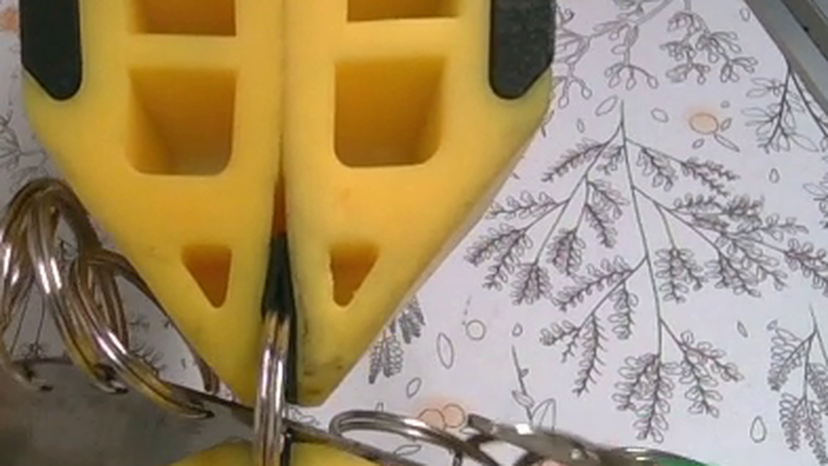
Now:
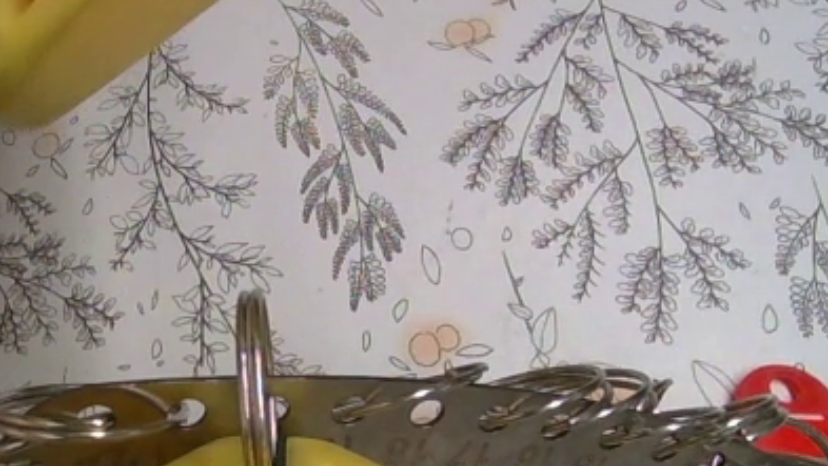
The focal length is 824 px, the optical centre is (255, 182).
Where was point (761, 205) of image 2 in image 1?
[759, 325]
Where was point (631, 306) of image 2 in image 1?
[626, 405]
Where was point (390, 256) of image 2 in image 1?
[409, 339]
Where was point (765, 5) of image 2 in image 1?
[777, 149]
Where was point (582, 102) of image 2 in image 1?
[598, 220]
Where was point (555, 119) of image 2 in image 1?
[572, 233]
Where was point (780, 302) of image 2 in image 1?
[770, 415]
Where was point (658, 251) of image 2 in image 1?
[656, 358]
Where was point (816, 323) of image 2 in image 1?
[803, 438]
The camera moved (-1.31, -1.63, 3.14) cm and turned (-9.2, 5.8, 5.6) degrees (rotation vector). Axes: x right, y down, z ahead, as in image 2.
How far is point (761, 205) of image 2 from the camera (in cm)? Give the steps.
Match in image 1: (759, 325)
Lens distortion: small
Corrected for the turn = (759, 325) rotated by (9.2, -5.8, -5.6) degrees = (651, 145)
Disparity in x = 651 - 761 = -110 px
Pixels from centre = 651 - 255 = 396 px
Depth = (focal length * move right - pixels from centre * move ahead) / disparity = (824 * (-1.31) - 396 * 3.14) / (-110) = (-1079.44 - 1243.44) / (-110) = -2322.88 / (-110) = 21.1 cm
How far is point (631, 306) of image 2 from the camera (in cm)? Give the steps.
Match in image 1: (626, 405)
Lens distortion: small
Corrected for the turn = (626, 405) rotated by (9.2, -5.8, -5.6) degrees = (534, 231)
Disparity in x = 534 - 631 = -97 px
Pixels from centre = 534 - 255 = 279 px
Depth = (focal length * move right - pixels from centre * move ahead) / disparity = (824 * (-1.31) - 279 * 3.14) / (-97) = (-1079.44 - 876.06) / (-97) = -1955.5 / (-97) = 20.2 cm
